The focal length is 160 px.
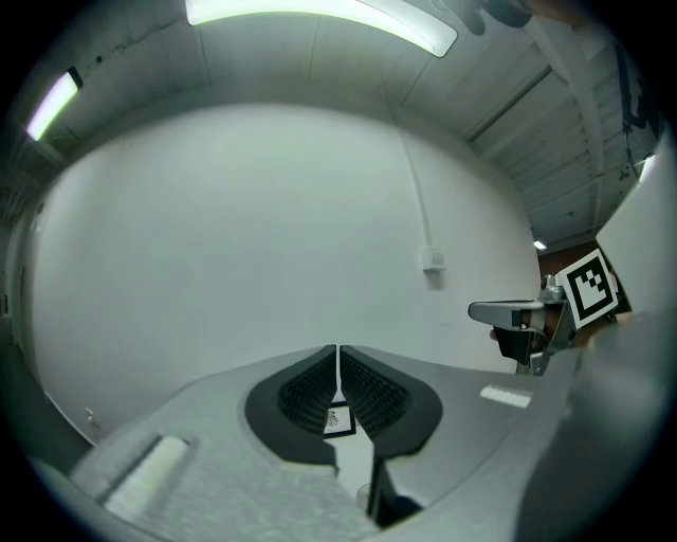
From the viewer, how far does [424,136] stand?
2.741 ft

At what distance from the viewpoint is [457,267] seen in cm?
64.4

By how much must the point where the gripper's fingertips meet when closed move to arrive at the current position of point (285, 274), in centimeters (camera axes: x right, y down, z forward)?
(-17.0, -3.8, 35.4)

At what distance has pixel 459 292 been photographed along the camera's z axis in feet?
2.036

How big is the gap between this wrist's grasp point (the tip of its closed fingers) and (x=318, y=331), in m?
0.378

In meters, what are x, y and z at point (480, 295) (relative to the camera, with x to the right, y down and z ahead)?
(0.731, 0.136, 0.660)

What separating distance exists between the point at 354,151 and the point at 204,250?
2.346ft

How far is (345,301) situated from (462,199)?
0.932 metres

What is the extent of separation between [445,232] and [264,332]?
2.761 feet

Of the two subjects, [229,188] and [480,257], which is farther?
[480,257]

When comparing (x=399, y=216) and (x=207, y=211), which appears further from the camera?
(x=399, y=216)

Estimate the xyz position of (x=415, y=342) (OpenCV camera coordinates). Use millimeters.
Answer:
(278, 267, 523)

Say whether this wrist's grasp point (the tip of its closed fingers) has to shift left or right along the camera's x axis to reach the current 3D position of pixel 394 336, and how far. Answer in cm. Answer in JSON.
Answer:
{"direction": "right", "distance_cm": 18.1}

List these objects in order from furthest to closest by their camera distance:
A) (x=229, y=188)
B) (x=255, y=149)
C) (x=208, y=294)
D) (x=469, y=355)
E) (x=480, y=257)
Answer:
1. (x=480, y=257)
2. (x=469, y=355)
3. (x=255, y=149)
4. (x=229, y=188)
5. (x=208, y=294)

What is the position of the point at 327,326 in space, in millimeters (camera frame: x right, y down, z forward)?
(-35, 172, 466)

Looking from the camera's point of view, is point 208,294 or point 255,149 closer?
point 208,294

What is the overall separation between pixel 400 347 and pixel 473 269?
57.2 cm

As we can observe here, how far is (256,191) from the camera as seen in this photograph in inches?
19.21

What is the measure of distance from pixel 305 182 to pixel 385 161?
16.31 inches

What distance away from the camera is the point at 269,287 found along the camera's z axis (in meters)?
0.446

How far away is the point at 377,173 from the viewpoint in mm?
627

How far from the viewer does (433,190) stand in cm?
70.6

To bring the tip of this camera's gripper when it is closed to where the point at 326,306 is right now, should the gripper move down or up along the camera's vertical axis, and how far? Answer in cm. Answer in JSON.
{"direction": "down", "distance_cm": 5.9}

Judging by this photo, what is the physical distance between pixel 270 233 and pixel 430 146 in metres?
1.126

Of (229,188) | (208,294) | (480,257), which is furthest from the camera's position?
(480,257)

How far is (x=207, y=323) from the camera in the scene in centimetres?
38.1

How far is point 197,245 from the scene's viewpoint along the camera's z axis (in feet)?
1.344
